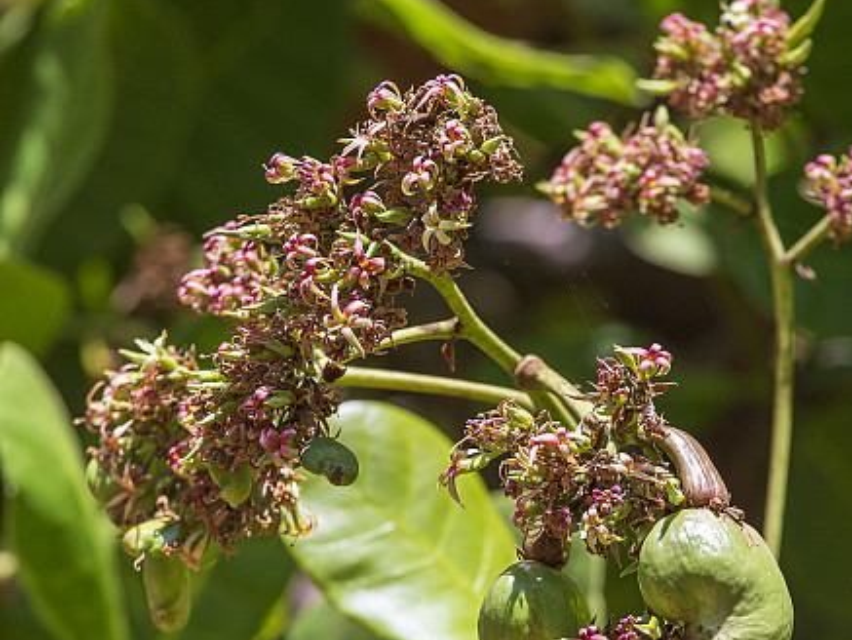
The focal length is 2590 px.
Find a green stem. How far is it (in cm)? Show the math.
Location: (778, 350)
Edge pixels: (755, 127), (778, 557)
Size in pixels = √((778 − 755)² + (557 − 127)²) = 431 px
Physical size ≈ 8.2 cm
Distance = focal length × physical size ÷ size in pixels = 2590 × 8.2 ÷ 431 = 49.3 cm
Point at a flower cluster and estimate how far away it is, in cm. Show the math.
Location: (293, 322)
Edge pixels: (129, 525), (468, 92)
Size in pixels = √((468 − 129)² + (525 − 92)²) = 550 px
Physical size ≈ 9.1 cm
Distance = focal length × physical size ÷ size in pixels = 2590 × 9.1 ÷ 550 = 42.9 cm
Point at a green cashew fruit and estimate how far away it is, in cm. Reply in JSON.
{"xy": [718, 598], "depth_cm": 41.4}
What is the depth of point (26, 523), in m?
0.622
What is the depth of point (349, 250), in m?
0.424
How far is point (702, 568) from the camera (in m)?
0.412
